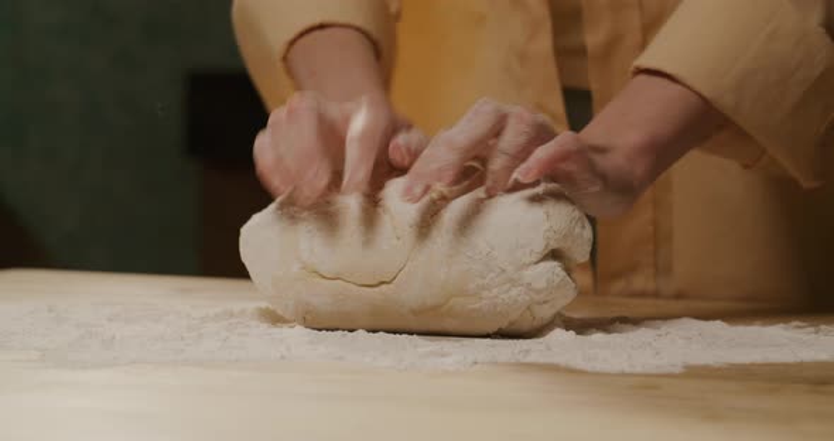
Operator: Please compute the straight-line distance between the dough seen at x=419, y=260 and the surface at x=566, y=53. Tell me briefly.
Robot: Around 0.47 meters.
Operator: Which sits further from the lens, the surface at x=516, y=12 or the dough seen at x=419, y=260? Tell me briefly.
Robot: I think the surface at x=516, y=12.
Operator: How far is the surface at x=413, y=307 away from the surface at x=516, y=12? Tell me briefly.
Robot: I'd say 0.46 meters.
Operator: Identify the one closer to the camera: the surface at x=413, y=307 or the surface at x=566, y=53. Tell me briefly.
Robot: Pretty sure it's the surface at x=413, y=307.
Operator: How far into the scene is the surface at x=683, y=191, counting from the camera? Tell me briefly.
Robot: Roughly 1.38 meters from the viewpoint.
